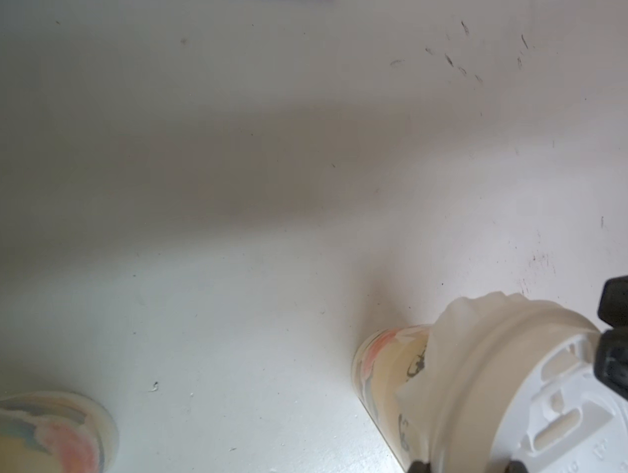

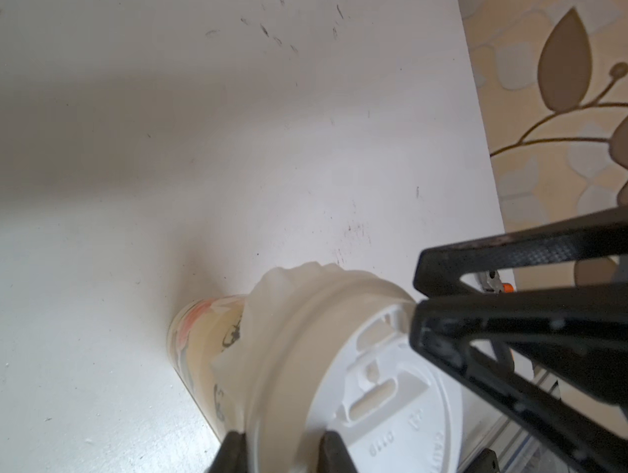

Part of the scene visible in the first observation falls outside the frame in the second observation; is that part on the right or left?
left
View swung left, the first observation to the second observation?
no
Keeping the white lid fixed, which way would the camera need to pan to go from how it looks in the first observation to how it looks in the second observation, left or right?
right
